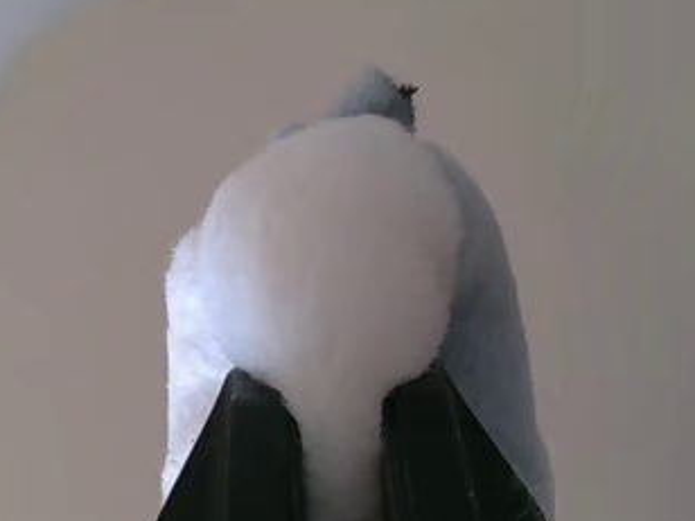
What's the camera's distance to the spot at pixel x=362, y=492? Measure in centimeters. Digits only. 10.8
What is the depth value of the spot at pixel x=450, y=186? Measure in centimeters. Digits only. 13.0
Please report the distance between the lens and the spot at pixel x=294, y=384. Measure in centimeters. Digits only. 11.4
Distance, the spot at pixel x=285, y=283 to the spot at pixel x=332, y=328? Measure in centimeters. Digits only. 0.9
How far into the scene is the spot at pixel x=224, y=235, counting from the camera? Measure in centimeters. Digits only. 12.6
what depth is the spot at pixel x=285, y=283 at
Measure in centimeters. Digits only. 12.0
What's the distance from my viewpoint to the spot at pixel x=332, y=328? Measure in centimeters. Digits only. 11.6
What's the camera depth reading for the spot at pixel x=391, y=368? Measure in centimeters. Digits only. 11.5
